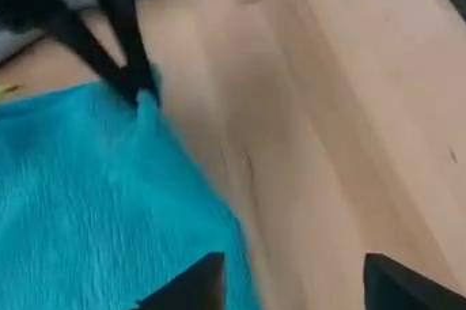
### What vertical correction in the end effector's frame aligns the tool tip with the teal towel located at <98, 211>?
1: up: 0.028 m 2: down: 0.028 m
2

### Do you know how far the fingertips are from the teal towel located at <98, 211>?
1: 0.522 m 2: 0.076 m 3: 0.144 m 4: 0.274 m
3

